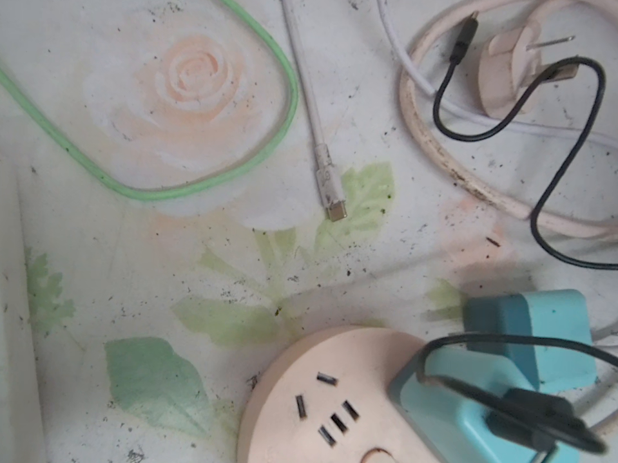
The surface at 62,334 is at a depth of 16.6 cm.
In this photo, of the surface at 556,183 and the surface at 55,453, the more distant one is the surface at 556,183.
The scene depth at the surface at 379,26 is 23.0 cm.
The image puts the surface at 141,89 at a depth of 19.3 cm.
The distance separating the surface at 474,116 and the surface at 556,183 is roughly 5.2 cm.
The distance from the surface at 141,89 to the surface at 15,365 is 11.8 cm.
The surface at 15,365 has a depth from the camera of 14.1 cm.
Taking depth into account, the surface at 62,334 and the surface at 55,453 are 4.4 cm apart.
